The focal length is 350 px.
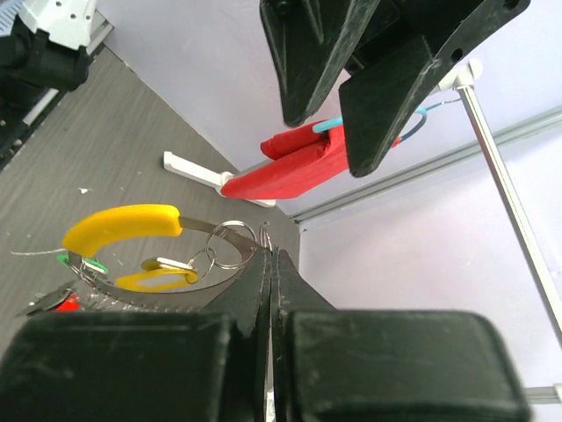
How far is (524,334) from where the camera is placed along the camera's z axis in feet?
2.032

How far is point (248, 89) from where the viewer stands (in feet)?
2.646

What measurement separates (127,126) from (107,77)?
0.103 meters

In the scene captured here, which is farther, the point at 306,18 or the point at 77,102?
the point at 77,102

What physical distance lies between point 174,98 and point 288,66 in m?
0.737

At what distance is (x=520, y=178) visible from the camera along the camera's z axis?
0.768 metres

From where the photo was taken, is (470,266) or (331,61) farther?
(470,266)

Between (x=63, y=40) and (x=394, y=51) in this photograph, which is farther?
(x=63, y=40)

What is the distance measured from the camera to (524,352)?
0.605m

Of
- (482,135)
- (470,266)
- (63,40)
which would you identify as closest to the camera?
(63,40)

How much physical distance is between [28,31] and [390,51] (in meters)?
0.432

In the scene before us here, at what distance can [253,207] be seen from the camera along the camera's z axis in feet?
3.039

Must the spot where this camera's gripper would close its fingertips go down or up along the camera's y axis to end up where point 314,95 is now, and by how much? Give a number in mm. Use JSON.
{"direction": "up", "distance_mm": 67}

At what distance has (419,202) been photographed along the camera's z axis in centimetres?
90.3

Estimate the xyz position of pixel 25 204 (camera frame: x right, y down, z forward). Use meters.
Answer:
(-0.344, -0.014, 0.469)

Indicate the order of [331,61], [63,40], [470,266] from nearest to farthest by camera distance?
1. [331,61]
2. [63,40]
3. [470,266]

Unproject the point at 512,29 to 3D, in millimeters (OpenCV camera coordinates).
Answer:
(459, -360, 664)

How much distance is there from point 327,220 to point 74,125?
0.727 m

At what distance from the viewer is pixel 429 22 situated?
0.179 meters

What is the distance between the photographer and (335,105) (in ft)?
2.710

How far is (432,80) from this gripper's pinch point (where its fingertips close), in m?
0.121

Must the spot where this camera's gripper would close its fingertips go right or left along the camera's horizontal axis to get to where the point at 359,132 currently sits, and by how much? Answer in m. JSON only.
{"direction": "right", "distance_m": 0.047}

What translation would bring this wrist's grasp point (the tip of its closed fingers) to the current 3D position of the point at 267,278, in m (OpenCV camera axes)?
(-0.001, 0.002, -0.043)

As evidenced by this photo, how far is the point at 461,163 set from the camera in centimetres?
88.7

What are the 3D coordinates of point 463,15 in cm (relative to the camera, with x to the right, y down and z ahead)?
(9.1, -9.7, 16.6)

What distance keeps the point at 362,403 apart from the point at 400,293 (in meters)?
0.837

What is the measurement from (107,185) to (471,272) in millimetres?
741
